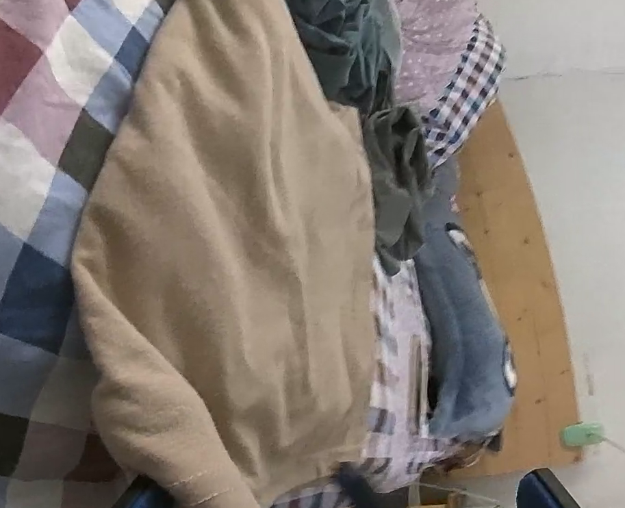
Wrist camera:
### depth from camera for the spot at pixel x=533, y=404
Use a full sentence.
The spot at pixel x=533, y=404 appears at a camera distance of 100.2 centimeters.

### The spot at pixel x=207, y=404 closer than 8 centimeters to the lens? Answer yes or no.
No

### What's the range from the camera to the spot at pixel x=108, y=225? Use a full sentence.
In camera coordinates, the spot at pixel x=108, y=225 has a depth of 11.7 centimeters.

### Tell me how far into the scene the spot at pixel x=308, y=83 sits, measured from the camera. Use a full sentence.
The spot at pixel x=308, y=83 appears at a camera distance of 23.9 centimeters.

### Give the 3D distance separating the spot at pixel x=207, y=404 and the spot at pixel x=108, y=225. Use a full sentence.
The spot at pixel x=207, y=404 and the spot at pixel x=108, y=225 sit about 7.7 centimeters from each other.

